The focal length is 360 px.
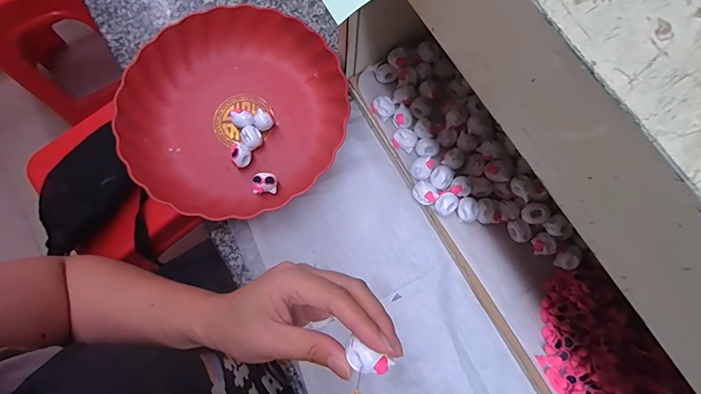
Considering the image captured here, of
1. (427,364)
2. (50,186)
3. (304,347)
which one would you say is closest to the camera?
(304,347)

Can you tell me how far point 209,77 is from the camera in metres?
0.44

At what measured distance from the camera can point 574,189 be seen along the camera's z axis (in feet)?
0.58

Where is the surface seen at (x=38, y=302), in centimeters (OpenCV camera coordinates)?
(-23.8, 8.1, 27.1)

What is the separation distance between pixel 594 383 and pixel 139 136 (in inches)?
20.54

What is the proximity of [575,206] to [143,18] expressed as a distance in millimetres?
528

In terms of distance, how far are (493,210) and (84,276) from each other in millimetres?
388

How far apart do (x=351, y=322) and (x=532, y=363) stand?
0.26 meters

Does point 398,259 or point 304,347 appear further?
point 398,259

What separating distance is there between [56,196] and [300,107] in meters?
0.46

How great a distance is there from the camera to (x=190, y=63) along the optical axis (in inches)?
16.87

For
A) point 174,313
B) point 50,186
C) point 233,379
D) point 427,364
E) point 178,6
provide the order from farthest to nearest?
point 50,186 → point 178,6 → point 427,364 → point 233,379 → point 174,313

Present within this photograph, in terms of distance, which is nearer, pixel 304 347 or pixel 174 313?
pixel 304 347

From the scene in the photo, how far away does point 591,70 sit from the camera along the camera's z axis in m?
0.14

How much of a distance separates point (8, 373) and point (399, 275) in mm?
308

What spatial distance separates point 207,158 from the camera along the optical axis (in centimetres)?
42.1

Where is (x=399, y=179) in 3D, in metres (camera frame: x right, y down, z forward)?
(0.055, -0.020, 0.412)

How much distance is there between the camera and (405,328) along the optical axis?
377mm

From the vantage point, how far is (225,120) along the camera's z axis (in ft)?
1.40

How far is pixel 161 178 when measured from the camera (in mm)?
388

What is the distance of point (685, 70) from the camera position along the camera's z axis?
13.6 centimetres

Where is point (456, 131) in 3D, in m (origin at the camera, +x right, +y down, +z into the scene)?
(0.114, -0.071, 0.396)

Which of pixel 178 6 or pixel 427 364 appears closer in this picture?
pixel 427 364
